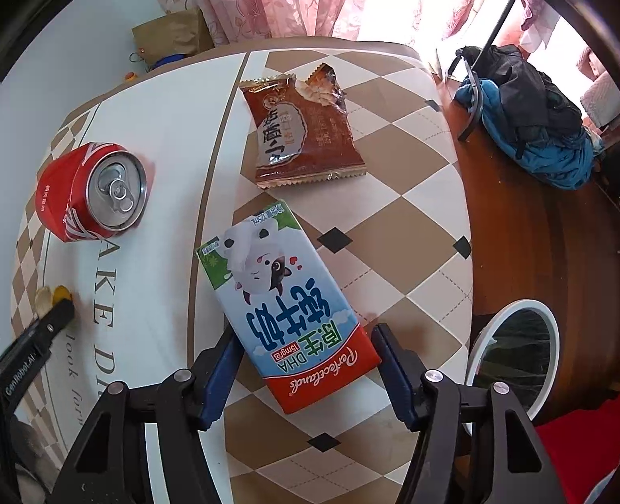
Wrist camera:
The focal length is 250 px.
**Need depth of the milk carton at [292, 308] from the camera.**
About 9.2 cm

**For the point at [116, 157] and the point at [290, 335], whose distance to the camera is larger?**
The point at [116, 157]

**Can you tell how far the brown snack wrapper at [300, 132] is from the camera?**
About 12.7 cm

